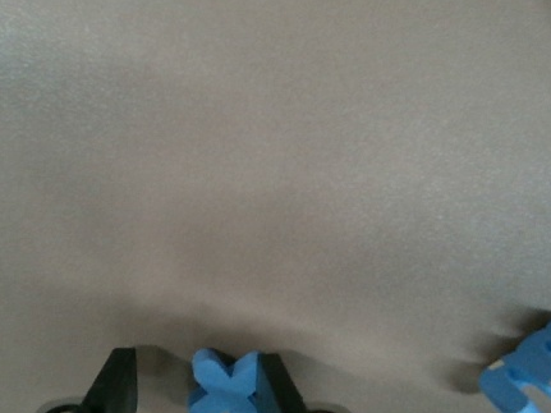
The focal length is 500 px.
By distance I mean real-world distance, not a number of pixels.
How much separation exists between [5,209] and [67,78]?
4.6 centimetres

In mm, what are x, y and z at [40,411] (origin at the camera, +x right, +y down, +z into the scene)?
(-79, 69, 158)

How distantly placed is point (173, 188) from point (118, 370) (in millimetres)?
57

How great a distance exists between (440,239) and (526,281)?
0.031m

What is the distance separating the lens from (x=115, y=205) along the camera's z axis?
0.152m

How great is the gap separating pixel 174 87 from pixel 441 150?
8.4cm

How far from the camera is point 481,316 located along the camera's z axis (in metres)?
0.163

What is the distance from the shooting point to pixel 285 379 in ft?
0.460

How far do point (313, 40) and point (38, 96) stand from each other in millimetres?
86

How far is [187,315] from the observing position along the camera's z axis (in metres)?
0.157

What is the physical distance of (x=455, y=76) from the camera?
0.154 metres

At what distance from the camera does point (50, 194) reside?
15.0 centimetres

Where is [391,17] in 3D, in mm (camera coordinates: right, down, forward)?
(34, -56, 151)

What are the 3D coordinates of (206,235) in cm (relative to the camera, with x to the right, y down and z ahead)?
(-2.2, 0.9, 15.5)

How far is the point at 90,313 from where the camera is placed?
155mm

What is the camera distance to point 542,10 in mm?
153

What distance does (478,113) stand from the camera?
0.510ft
